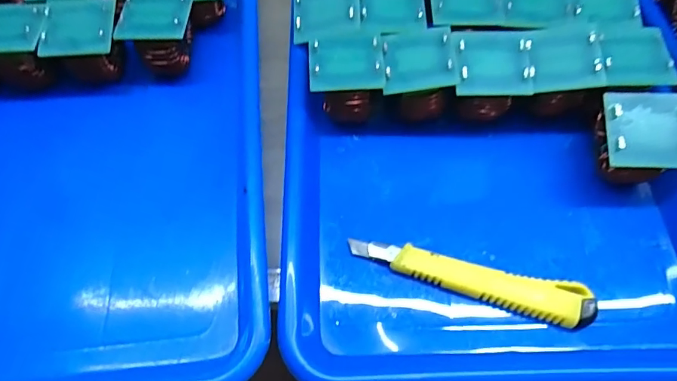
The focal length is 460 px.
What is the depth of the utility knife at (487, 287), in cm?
26.4
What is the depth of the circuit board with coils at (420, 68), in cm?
30.8
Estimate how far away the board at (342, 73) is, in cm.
30.9
